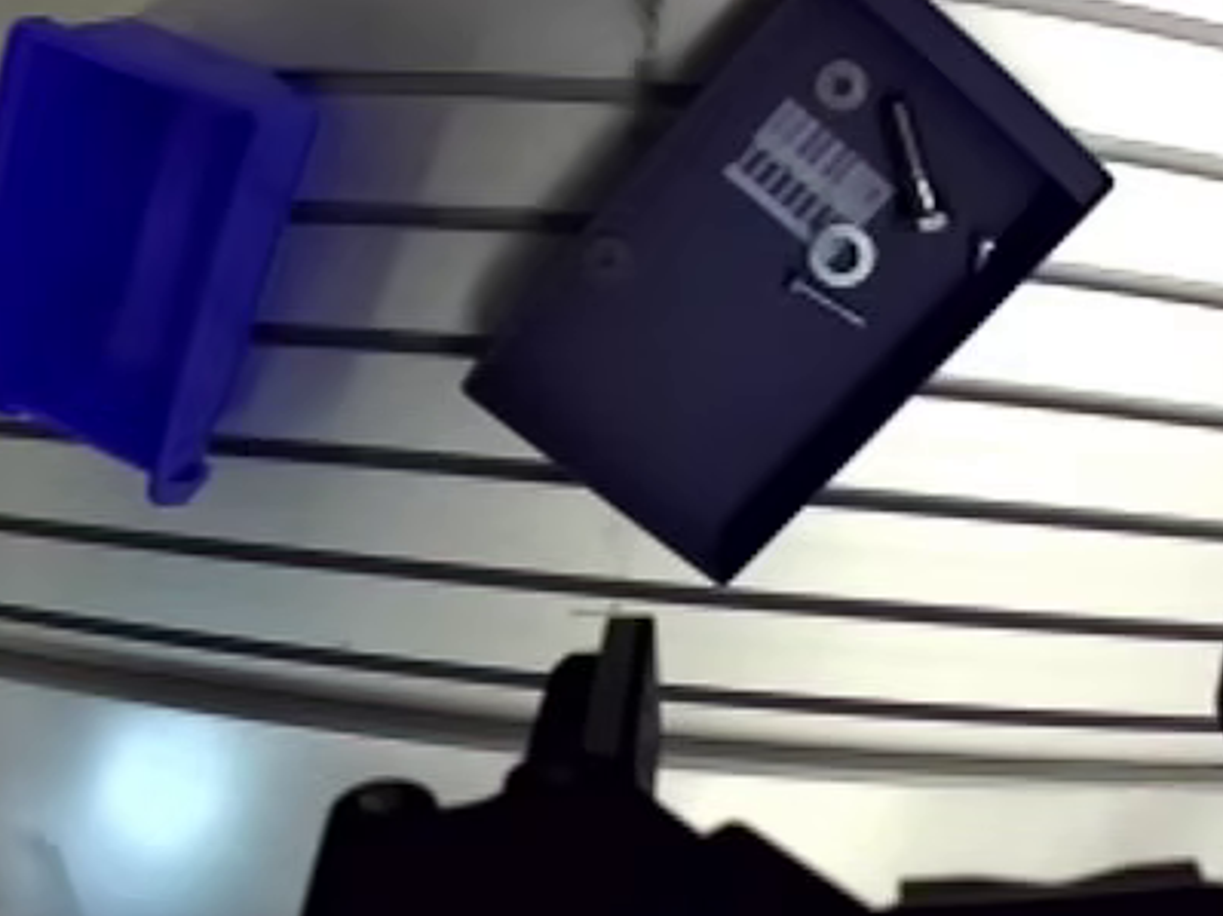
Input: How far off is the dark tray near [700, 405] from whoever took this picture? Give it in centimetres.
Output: 44.2
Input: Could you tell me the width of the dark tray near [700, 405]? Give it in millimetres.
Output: 126
